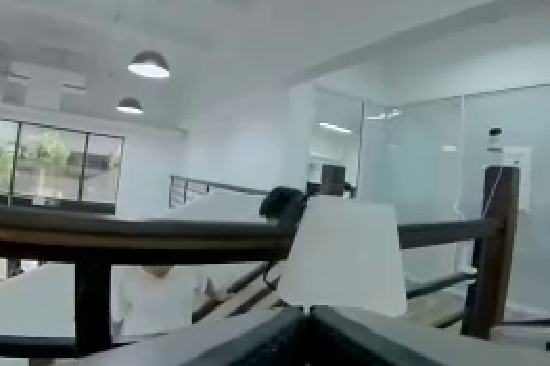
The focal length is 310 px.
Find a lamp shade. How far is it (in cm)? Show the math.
Position in the image: (341, 258)
Opposite edges: (291, 248), (399, 260)
Size in pixels = √((399 - 291)² + (260 - 248)²) = 109 px
True size ≈ 17.5 cm
Depth = focal length · true size / size in pixels = 310 · 17.5 / 109 = 49.8 cm
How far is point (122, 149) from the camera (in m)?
5.767
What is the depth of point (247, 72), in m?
3.925
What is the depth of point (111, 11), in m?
4.220
